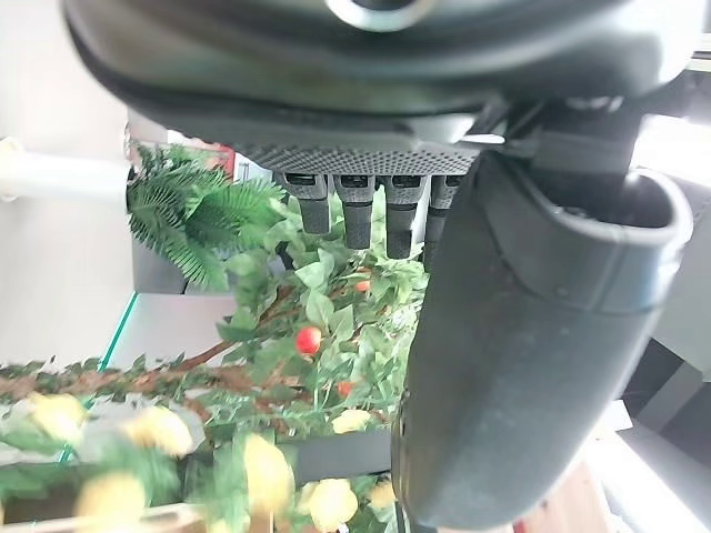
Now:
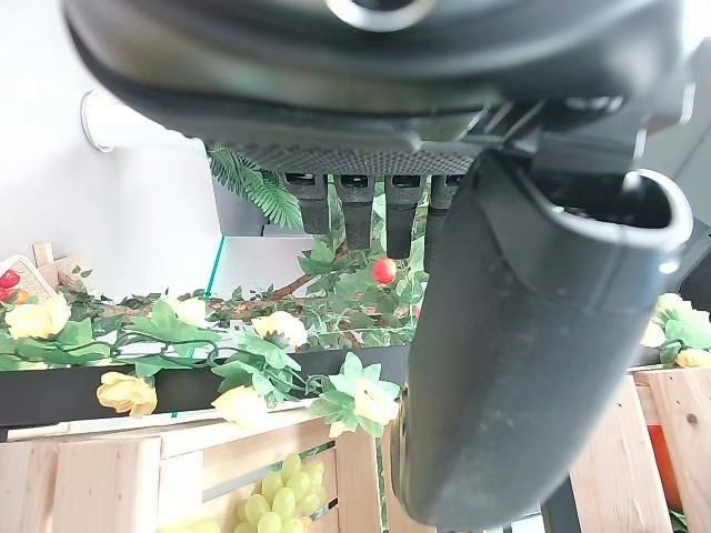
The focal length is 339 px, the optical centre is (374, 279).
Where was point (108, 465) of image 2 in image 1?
out of view
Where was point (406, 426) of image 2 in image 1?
on the gripper
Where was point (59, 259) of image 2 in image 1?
out of view
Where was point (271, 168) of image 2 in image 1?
on the gripper
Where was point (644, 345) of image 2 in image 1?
hidden
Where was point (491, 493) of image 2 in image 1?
on the gripper
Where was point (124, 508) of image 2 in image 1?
out of view
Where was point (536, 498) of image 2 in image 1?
on the gripper
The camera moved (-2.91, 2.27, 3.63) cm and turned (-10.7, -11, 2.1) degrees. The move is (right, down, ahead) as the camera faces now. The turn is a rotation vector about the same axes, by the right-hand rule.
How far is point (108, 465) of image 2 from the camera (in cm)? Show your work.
Same point in image 1: out of view, so can't triangulate
Depth ≈ 16.8 cm
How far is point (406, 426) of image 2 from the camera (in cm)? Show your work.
Same point in image 1: it moves with the camera, so can't triangulate
Depth ≈ 9.9 cm
